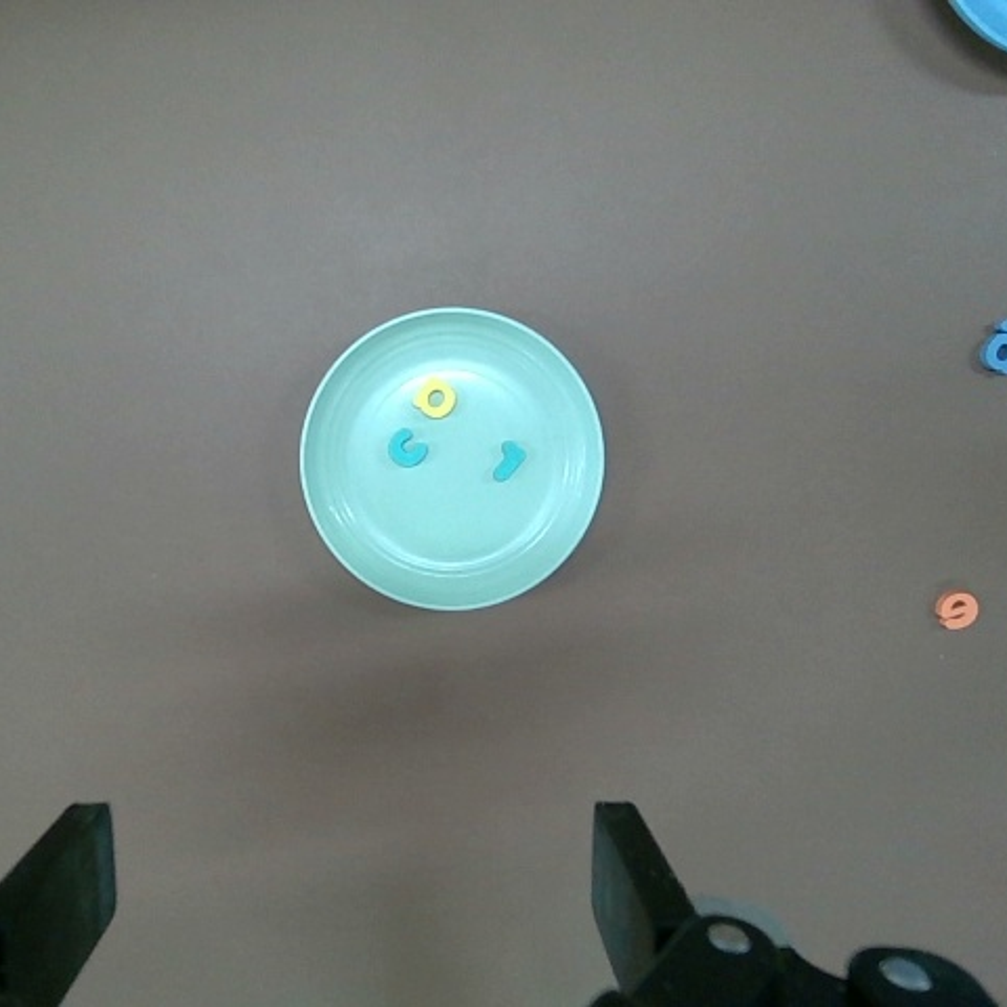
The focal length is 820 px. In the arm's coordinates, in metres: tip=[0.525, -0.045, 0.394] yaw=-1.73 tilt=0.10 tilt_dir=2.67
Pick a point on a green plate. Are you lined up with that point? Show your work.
Green plate: pixel (454, 452)
Spot straight below the gripper: (409, 500)
Gap right in the image ≈ 0.031 m
Gap up in the image ≈ 0.033 m
Image right, in the arm's axes = (cos(yaw), sin(yaw)) = (cos(-1.73), sin(-1.73)) = (-0.159, -0.987)
Image up, in the arm's axes = (-sin(yaw), cos(yaw)) = (0.987, -0.159)
Move = gap right * image right + gap up * image up = 0.031 * (-0.159, -0.987) + 0.033 * (0.987, -0.159) = (0.028, -0.036) m
Target = tip + move = (0.525, -0.045) + (0.028, -0.036) = (0.553, -0.081) m
Distance to move = sqrt(0.028^2 + (-0.036)^2) = 0.046 m
Lined up (within 0.02 m)? 0.046 >= 0.02, so no
